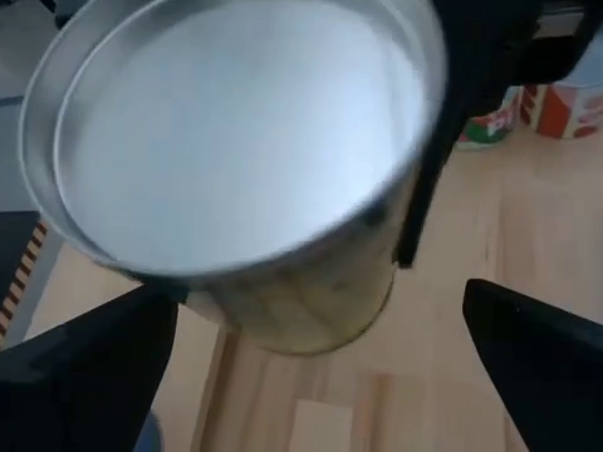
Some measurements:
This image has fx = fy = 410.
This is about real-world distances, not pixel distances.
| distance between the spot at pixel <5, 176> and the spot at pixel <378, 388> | 241.0 centimeters. |
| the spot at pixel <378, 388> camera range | 27.8 centimeters. |
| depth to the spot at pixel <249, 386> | 31.0 centimeters. |
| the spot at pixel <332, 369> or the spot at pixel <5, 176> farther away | The spot at pixel <5, 176>. |
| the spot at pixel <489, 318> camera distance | 9.8 centimeters. |
